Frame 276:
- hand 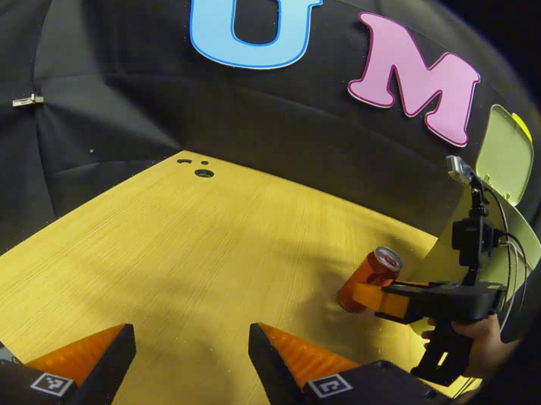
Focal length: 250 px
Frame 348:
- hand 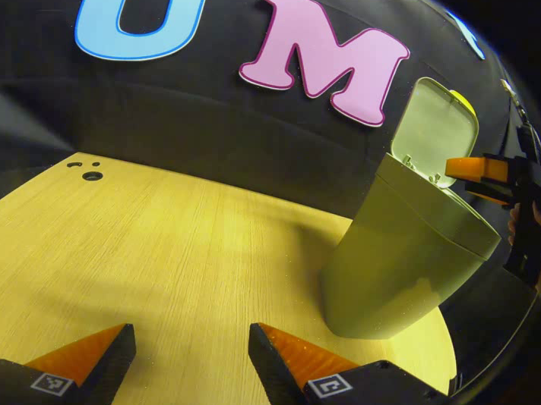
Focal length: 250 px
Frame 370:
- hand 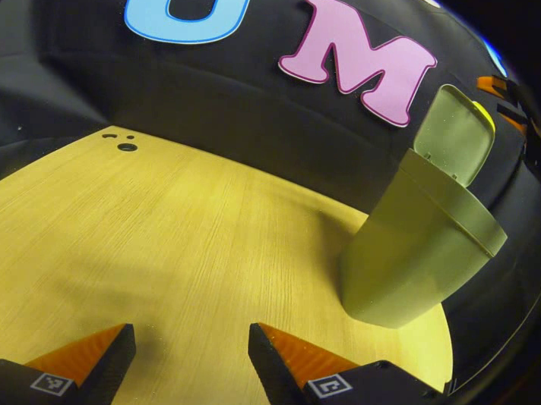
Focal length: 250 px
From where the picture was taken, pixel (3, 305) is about 12 centimetres away.
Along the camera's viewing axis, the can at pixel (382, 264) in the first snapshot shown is 31 centimetres out.
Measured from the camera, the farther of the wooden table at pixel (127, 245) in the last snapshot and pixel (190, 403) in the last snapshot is the wooden table at pixel (127, 245) in the last snapshot.
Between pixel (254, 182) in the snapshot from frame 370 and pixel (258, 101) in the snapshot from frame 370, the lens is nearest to pixel (258, 101) in the snapshot from frame 370.
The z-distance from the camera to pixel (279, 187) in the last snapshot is 71 centimetres.
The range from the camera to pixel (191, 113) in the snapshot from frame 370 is 59 centimetres.
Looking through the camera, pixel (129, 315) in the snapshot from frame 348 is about 24 centimetres away.
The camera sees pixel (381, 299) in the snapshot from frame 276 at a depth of 27 centimetres.
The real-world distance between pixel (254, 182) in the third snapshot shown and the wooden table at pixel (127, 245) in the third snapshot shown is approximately 42 centimetres.
